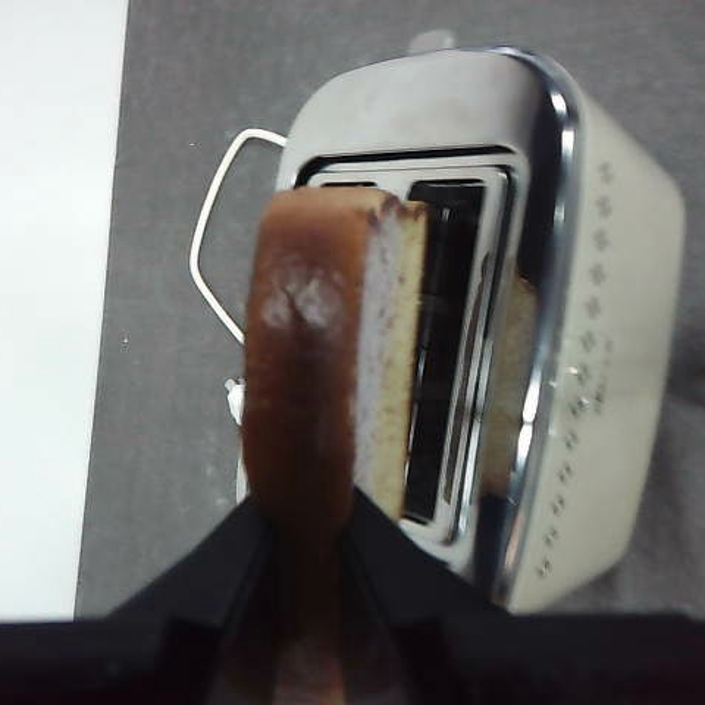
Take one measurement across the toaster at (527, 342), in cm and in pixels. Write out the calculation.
Real size ≈ 26.3 cm
Edge pixels: (313, 96), (644, 477)
Size in pixels = √((644 − 313)² + (477 − 96)²) = 505 px
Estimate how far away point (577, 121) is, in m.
0.246
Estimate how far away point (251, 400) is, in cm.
10.5
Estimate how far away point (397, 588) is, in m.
0.087
